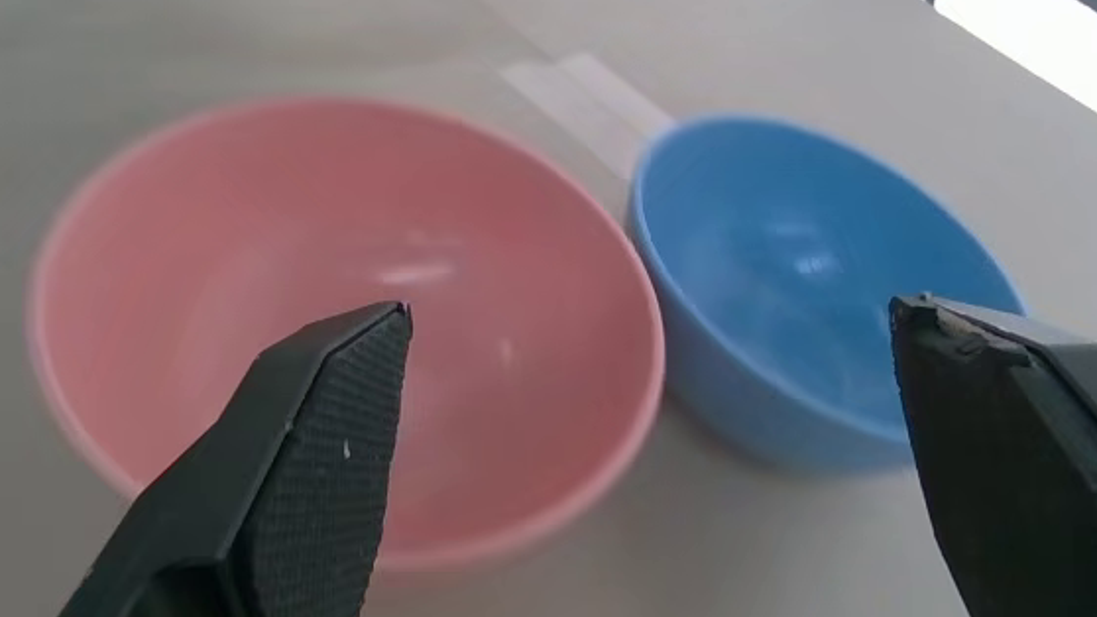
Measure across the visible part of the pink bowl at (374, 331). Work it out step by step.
Physical span: about 13.9 cm
Edge pixels: (50, 237), (652, 413)
Apparent span = sqrt((652 - 50)^2 + (413 - 237)^2) = 627 px
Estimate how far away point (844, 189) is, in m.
0.305
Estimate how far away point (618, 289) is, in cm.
21.9
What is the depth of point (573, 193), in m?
0.230
